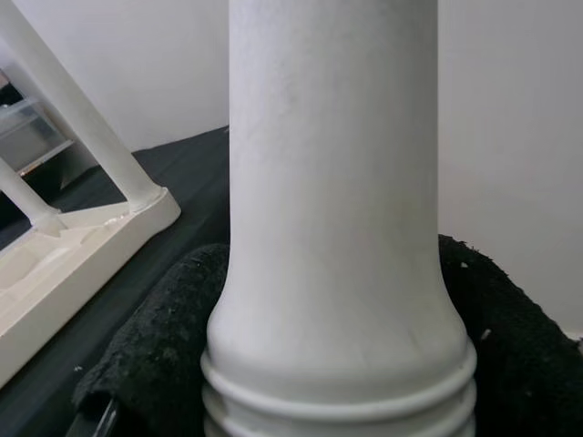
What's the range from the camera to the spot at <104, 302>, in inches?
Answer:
13.0 inches
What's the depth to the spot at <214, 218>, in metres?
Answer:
0.377 metres
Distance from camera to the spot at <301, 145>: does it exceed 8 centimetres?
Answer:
nope
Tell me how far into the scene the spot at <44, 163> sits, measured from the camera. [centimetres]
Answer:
81.9 centimetres
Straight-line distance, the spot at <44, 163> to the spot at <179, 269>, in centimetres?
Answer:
92.8 centimetres
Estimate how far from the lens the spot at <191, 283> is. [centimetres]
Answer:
6.8 centimetres
